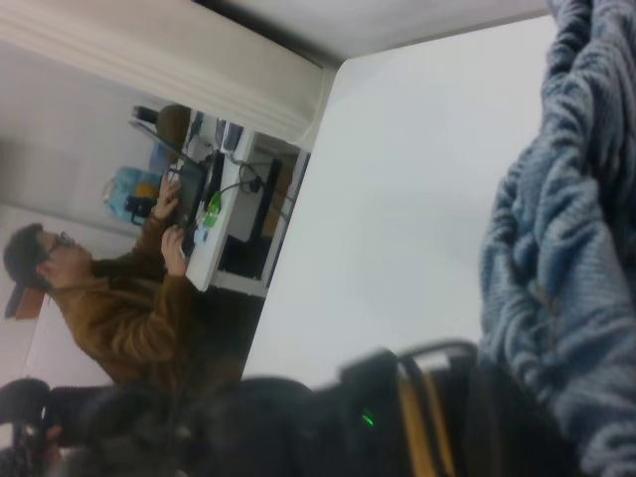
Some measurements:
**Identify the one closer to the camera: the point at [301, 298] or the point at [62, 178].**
point at [301, 298]

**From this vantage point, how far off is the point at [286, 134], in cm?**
111

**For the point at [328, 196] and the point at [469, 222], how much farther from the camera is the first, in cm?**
30

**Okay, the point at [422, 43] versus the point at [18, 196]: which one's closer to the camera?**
point at [422, 43]

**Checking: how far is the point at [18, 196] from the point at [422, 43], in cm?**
257

